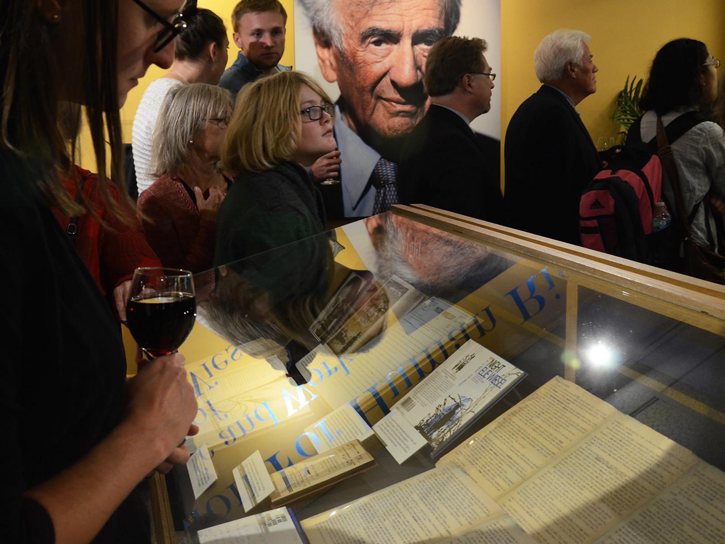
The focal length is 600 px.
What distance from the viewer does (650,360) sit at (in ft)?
2.89

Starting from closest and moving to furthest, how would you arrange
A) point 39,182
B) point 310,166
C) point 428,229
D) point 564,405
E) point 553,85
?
point 39,182, point 564,405, point 428,229, point 310,166, point 553,85

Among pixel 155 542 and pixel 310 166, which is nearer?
pixel 155 542

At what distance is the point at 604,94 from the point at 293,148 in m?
3.94

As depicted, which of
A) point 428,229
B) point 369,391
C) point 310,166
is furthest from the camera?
point 310,166

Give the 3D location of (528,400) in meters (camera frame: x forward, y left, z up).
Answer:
(0.99, -0.27, -0.21)

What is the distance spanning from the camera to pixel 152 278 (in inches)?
39.1

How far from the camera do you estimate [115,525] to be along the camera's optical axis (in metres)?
0.81

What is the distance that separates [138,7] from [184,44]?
88.2 inches

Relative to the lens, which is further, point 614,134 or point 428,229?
point 614,134

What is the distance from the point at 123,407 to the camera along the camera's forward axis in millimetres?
754

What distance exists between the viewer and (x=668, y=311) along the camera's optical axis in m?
0.87

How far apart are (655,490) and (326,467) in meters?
0.50

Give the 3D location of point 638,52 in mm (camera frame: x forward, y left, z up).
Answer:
(5200, -2382, 1897)

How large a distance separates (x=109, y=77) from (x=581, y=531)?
0.79 metres

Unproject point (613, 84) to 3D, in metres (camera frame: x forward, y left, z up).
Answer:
(5.18, -2.16, 1.61)

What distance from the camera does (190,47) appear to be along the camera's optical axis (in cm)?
278

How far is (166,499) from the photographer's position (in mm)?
1038

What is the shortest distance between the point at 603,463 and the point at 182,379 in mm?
591

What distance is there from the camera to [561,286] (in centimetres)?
111

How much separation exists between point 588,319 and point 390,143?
11.1ft

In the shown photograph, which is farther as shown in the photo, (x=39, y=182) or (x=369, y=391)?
(x=369, y=391)

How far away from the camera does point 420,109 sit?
14.1 feet
